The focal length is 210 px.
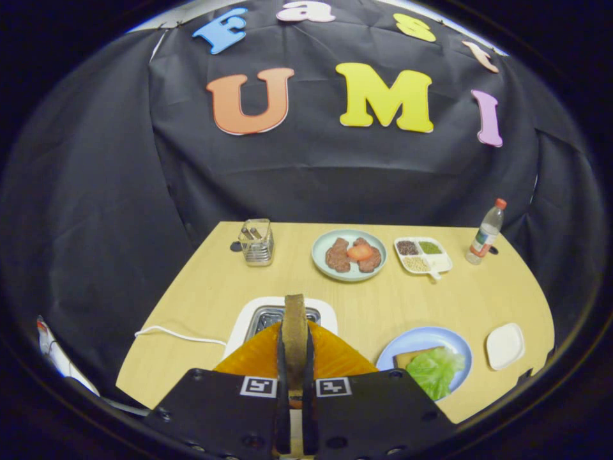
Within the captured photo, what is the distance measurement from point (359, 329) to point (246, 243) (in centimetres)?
34.5

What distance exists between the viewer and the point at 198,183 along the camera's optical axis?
749mm

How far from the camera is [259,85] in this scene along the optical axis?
545 mm

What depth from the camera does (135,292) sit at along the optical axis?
574 mm

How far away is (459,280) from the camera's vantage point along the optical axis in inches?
16.75

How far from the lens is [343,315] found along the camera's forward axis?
0.380 metres

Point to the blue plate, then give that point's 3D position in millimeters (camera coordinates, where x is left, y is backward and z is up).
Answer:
(424, 342), at (-224, -282, -240)

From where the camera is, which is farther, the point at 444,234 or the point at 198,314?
the point at 444,234

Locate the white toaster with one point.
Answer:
(279, 314)

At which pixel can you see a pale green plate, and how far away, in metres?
[348, 255], 0.533 metres

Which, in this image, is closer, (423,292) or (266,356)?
(266,356)

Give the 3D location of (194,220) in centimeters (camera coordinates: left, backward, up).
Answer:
(51.1, -84.2, 5.5)

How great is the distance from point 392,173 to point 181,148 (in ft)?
2.720

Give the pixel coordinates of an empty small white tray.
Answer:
(506, 345)

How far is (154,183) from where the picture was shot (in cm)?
64.6

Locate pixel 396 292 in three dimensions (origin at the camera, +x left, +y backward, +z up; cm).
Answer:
(-21.0, -42.5, -16.6)

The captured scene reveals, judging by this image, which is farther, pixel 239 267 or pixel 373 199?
pixel 373 199

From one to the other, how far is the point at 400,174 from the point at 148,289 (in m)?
1.164

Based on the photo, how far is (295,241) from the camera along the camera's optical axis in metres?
0.637

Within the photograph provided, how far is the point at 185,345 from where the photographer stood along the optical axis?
11.62 inches

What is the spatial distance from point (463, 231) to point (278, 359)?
828 millimetres

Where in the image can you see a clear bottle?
(486, 232)

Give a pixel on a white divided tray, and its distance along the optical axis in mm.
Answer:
(424, 255), 514 mm
